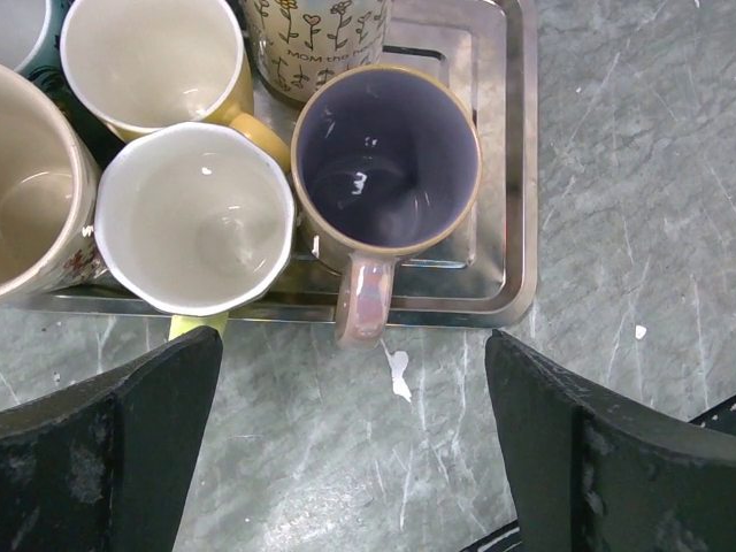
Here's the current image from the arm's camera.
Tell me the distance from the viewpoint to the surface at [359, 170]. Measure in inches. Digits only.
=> 12.5
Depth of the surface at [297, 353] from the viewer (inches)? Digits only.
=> 12.7
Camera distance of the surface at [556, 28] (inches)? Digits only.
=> 14.5
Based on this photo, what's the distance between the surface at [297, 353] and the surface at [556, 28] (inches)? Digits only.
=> 11.9
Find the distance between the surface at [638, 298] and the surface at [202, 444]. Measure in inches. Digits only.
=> 12.4
